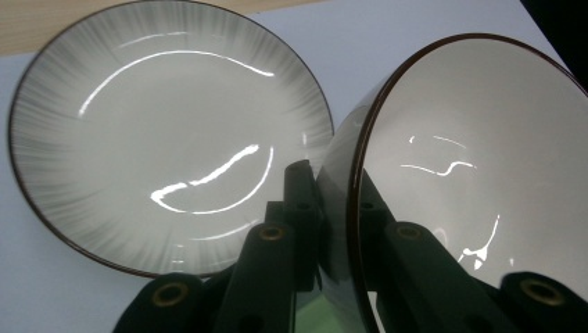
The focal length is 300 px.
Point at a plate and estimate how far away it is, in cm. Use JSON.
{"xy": [169, 108], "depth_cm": 20.0}
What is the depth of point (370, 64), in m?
0.278
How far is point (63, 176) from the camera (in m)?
0.160
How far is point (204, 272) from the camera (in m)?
0.161
